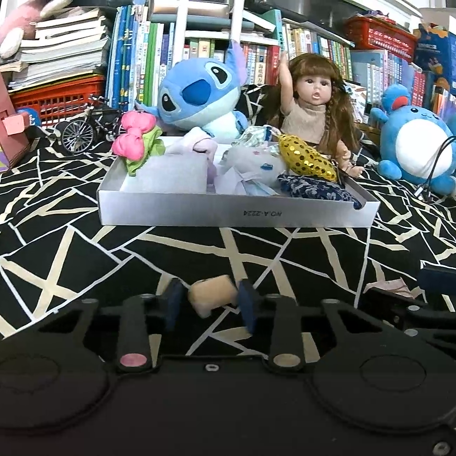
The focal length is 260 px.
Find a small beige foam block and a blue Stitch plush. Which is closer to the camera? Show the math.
Small beige foam block: pixel (208, 295), depth ≈ 15.6 cm
Blue Stitch plush: pixel (198, 91), depth ≈ 37.9 cm
Depths: 15.6 < 37.9
Answer: small beige foam block
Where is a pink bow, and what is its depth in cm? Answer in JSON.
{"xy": [128, 145], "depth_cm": 29.6}
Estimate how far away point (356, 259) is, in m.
0.222
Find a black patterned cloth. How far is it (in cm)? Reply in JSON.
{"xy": [21, 242], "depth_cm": 19.6}
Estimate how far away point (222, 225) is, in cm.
24.9
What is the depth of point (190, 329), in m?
0.150
